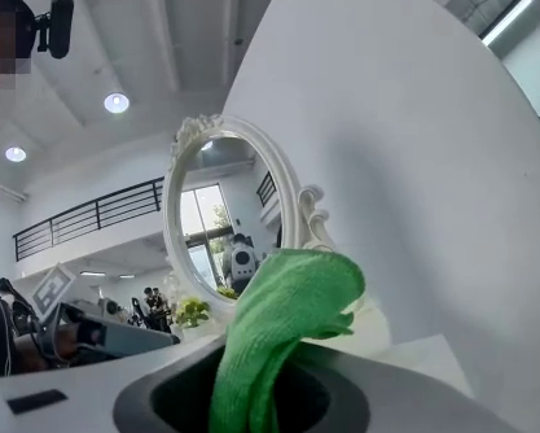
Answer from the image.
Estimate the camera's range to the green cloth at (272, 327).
Roughly 7.0 centimeters from the viewpoint.

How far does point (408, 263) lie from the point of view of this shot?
33.9 centimeters from the camera.

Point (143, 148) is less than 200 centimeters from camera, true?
No.

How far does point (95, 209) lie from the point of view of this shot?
I'd say 346.0 centimeters.

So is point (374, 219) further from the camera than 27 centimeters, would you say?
Yes.

